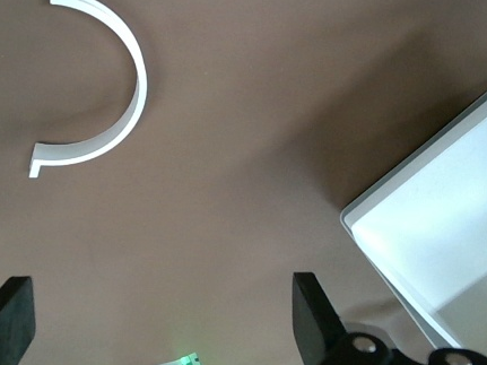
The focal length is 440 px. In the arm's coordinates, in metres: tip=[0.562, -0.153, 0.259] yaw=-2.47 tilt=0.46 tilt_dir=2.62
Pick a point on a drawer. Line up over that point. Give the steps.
Drawer: pixel (472, 225)
Spot straight below the gripper: (127, 52)
Gap right in the picture ≈ 0.335 m
Gap up in the picture ≈ -0.192 m
Picture right, in the arm's axes = (cos(yaw), sin(yaw)) = (cos(-2.47), sin(-2.47)) = (-0.783, -0.622)
Picture up, in the arm's axes = (-sin(yaw), cos(yaw)) = (0.622, -0.783)
Move = gap right · picture right + gap up · picture up = 0.335 · (-0.783, -0.622) + (-0.192) · (0.622, -0.783) = (-0.382, -0.058) m
Target = tip + move = (0.562, -0.153) + (-0.382, -0.058) = (0.180, -0.211) m
Length of the move = √((-0.382)² + (-0.058)²) = 0.386 m
Lined up to begin with (within 0.02 m)? 0.386 ≥ 0.02, so no
